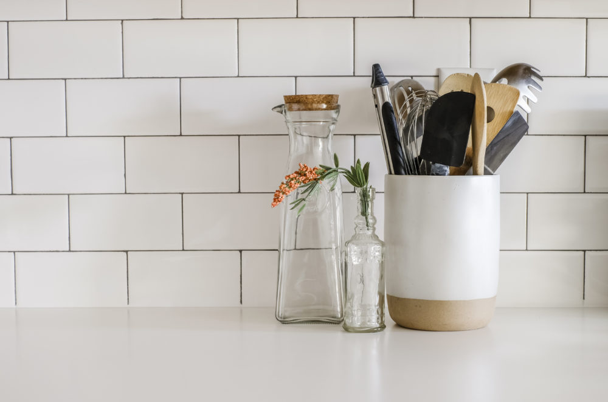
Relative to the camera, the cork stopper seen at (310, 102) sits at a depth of 105 centimetres.
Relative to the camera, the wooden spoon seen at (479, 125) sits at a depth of 97 centimetres.
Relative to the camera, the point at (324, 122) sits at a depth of 107 centimetres.
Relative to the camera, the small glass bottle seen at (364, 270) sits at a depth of 103 centimetres.
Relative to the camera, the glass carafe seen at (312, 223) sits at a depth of 106 centimetres.
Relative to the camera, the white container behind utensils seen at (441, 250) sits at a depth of 99 centimetres.
